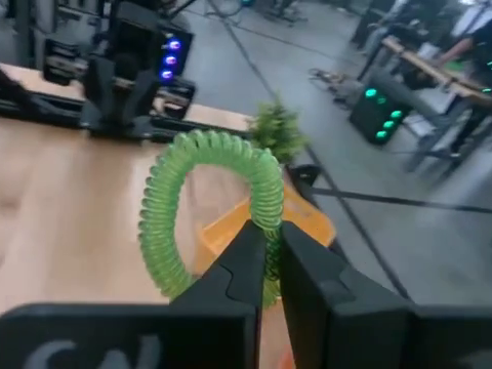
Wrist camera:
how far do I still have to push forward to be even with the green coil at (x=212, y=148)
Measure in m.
0.010 metres
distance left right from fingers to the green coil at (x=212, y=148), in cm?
Left 1.8 centimetres
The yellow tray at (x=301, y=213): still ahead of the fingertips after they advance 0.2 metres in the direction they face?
Yes
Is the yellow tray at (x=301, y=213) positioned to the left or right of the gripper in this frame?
Right
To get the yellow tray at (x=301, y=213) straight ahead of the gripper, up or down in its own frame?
Down
